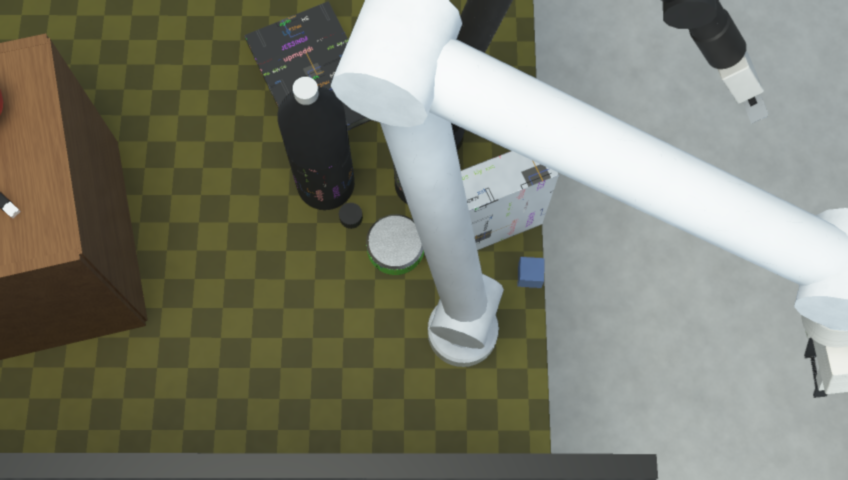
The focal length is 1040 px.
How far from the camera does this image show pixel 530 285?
1510 millimetres

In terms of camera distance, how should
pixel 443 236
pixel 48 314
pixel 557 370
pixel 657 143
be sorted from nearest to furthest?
pixel 657 143 < pixel 443 236 < pixel 48 314 < pixel 557 370

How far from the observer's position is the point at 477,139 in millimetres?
1595

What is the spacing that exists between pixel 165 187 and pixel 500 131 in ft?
2.944

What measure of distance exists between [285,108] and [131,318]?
1.250ft

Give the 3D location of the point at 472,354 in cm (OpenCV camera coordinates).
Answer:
(6.8, 16.0, 145.0)

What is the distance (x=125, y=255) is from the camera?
144.8cm

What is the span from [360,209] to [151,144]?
1.122 feet

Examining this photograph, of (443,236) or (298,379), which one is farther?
(298,379)

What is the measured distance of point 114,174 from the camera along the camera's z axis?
1.504 metres

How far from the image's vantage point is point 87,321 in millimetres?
1413

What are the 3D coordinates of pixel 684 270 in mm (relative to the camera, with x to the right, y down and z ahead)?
(555, 65, 2213)

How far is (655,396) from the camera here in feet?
6.973

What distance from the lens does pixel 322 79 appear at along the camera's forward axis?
1606mm

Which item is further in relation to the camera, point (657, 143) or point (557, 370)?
point (557, 370)

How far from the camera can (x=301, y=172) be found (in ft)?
4.693

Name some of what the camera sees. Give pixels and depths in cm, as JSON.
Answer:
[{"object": "cap", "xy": [350, 215], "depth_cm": 153.3}, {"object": "block", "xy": [531, 272], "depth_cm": 149.0}]

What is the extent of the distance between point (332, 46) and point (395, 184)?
0.256 m
